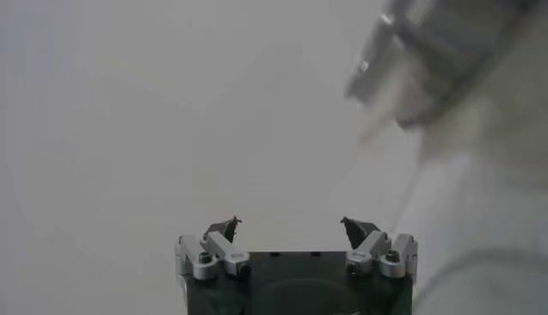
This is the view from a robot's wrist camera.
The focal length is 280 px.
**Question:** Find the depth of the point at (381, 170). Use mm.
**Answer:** about 442 mm

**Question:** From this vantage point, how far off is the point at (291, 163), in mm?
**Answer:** about 465 mm

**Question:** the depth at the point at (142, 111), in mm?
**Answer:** about 483 mm

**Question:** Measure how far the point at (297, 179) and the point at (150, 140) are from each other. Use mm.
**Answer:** about 258 mm

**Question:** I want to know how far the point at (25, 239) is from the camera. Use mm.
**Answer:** about 496 mm

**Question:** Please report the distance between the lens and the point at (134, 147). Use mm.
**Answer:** about 484 mm

